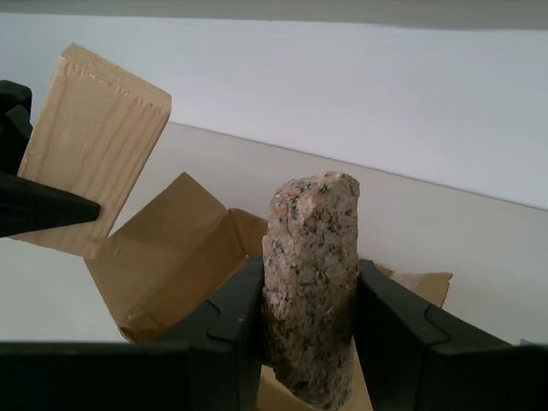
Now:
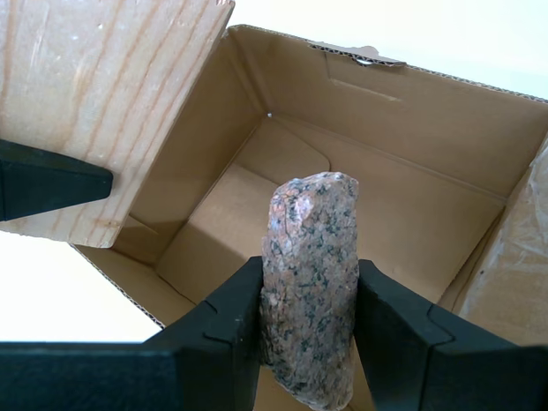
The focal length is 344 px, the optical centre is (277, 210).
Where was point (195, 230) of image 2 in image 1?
hidden
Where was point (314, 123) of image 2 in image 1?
hidden
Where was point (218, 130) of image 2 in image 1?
[214, 267]
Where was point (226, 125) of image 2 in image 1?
[219, 264]
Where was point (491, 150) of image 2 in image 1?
hidden
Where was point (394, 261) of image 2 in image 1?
hidden
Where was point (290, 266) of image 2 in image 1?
moved
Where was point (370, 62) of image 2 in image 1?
hidden
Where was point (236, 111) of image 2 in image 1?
[226, 255]
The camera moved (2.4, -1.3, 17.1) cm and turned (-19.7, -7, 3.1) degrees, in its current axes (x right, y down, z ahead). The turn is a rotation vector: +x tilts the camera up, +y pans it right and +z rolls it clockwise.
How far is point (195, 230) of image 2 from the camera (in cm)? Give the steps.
In image 1: hidden, so can't triangulate
Depth ≈ 31.3 cm
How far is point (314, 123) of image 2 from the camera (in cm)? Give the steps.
In image 1: hidden, so can't triangulate
Depth ≈ 31.8 cm
